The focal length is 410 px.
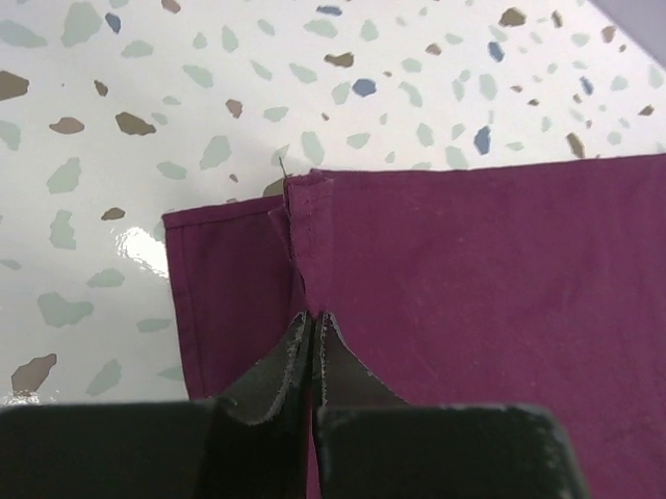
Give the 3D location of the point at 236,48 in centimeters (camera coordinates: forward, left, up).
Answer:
(22.9, 5.9, 11.6)

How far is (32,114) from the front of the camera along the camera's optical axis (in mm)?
191

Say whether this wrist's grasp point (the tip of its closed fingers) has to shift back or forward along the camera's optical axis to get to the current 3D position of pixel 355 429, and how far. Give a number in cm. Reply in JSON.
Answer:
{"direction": "back", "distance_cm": 11.6}

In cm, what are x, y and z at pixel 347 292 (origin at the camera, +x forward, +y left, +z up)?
(22.4, -0.4, -2.2)

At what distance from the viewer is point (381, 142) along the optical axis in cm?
24.8

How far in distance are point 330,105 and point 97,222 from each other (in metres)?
0.14

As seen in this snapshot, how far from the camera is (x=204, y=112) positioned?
217 millimetres

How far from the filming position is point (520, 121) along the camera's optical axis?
28.8 centimetres

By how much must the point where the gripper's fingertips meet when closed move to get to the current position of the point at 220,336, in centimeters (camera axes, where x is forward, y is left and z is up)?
(5.2, 5.1, -1.7)

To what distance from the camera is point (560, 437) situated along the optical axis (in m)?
0.03

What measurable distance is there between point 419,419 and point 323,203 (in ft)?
0.65

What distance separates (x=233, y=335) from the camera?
202mm

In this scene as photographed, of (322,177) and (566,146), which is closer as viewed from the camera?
(322,177)

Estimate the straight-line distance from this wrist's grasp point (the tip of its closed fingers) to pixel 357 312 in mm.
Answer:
79

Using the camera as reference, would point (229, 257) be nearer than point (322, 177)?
Yes

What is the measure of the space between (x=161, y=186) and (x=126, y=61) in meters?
0.07

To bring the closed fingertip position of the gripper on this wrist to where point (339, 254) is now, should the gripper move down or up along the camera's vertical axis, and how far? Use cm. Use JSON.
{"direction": "up", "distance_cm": 2.4}

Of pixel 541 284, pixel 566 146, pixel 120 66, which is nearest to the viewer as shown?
pixel 120 66

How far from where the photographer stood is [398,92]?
0.26 metres

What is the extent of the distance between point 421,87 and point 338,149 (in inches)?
3.03

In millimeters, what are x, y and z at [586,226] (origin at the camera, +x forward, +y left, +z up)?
(287, -176, 19)

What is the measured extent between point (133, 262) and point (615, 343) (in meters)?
0.31

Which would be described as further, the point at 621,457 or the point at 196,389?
the point at 621,457

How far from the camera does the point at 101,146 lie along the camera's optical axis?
198mm

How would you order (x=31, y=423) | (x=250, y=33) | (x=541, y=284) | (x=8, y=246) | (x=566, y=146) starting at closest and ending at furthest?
1. (x=31, y=423)
2. (x=8, y=246)
3. (x=250, y=33)
4. (x=541, y=284)
5. (x=566, y=146)

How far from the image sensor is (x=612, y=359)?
27.5cm

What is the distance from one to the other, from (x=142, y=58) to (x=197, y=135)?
4.9 centimetres
